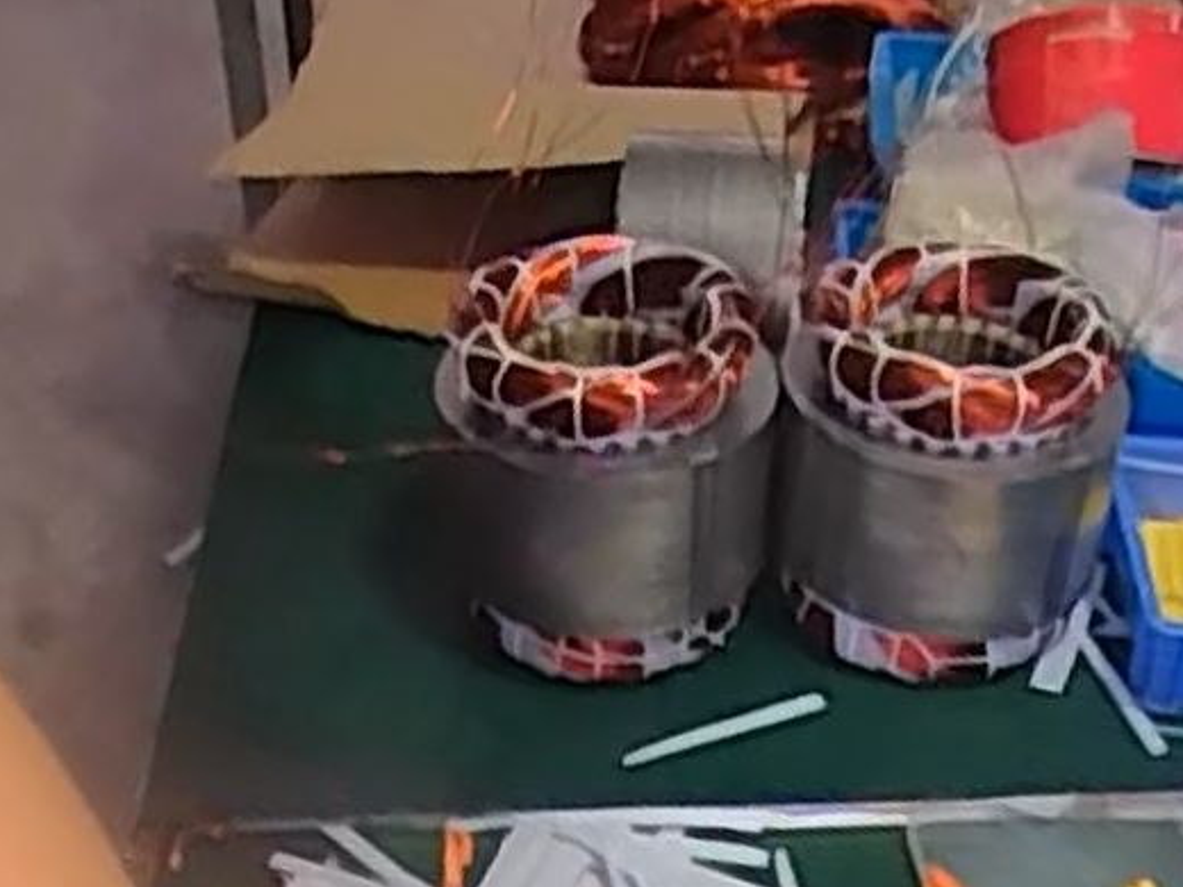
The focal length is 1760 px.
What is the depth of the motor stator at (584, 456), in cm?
80.9
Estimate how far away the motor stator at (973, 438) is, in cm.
81.1
